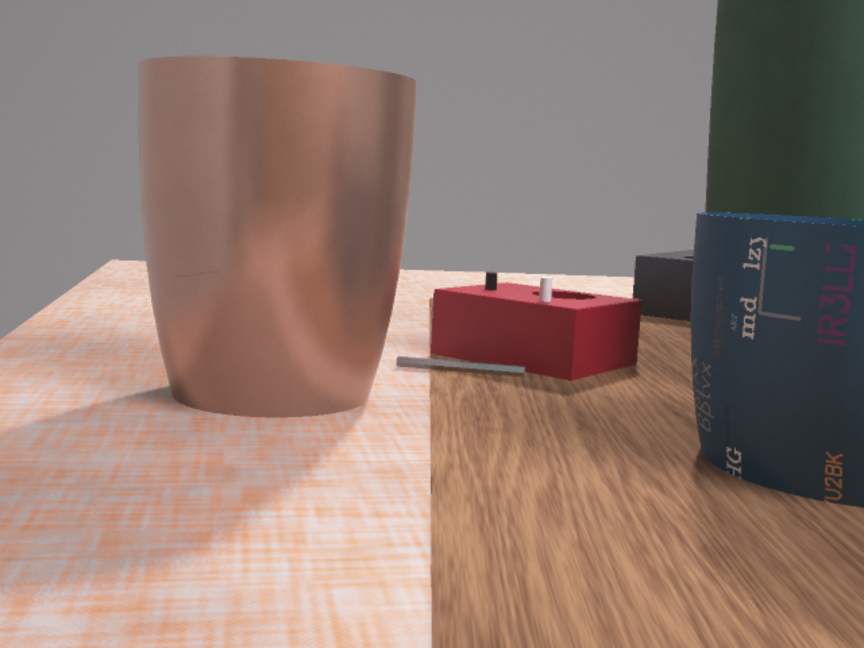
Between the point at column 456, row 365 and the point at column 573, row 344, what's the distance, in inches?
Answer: About 2.0 inches.
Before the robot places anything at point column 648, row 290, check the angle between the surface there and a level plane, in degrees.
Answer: About 90°.
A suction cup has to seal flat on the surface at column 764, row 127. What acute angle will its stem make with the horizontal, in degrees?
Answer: About 2°.
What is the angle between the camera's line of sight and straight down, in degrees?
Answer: About 81°.
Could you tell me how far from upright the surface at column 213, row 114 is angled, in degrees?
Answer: About 1°.
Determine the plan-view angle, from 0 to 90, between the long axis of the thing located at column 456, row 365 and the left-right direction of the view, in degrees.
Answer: About 9°.
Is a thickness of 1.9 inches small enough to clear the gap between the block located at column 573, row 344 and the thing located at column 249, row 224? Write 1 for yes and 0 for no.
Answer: 1
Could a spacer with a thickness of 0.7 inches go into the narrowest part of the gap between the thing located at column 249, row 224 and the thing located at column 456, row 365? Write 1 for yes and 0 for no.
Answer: 1
